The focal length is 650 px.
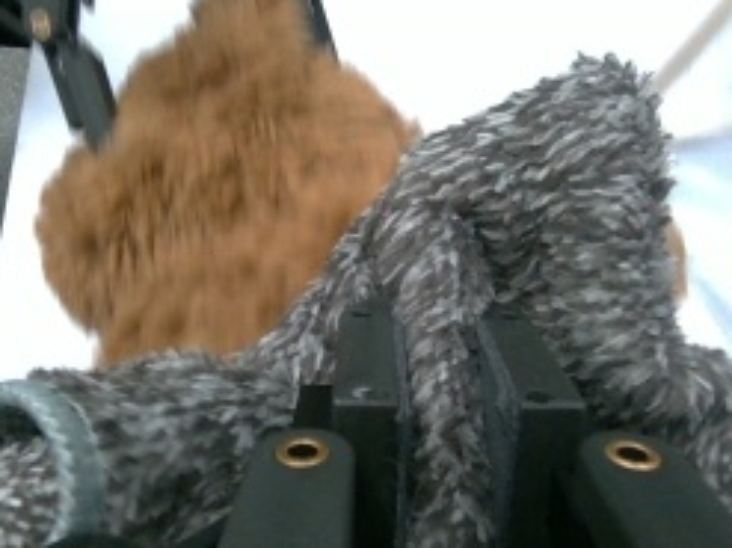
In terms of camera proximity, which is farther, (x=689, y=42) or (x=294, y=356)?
(x=689, y=42)

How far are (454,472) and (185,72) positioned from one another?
0.14 meters

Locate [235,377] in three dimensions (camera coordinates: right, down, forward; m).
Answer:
(-0.019, 0.015, 0.094)

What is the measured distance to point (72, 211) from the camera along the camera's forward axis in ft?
0.58

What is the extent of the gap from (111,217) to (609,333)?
135 millimetres

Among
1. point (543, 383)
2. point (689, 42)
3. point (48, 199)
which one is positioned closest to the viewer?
point (543, 383)

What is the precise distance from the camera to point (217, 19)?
184 millimetres

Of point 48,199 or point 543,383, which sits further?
point 48,199

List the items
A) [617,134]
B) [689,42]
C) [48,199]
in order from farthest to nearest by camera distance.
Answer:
[689,42] → [48,199] → [617,134]

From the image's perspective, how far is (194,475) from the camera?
0.08 metres

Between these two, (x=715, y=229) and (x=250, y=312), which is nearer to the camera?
(x=250, y=312)

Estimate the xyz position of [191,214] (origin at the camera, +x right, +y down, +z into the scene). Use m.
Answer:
(-0.045, -0.015, 0.168)

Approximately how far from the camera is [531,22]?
43.6 cm

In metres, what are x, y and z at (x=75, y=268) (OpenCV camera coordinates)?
(-0.081, -0.002, 0.179)

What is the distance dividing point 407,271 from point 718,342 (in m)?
0.23

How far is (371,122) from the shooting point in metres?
0.17

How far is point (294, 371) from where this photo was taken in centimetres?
9.7

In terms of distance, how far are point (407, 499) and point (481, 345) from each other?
2.2cm

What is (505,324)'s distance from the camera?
8.7 centimetres

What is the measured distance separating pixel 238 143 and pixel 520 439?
124mm

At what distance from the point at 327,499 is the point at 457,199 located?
0.05 m

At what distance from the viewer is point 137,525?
7.4 centimetres

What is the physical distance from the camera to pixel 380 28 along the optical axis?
419mm
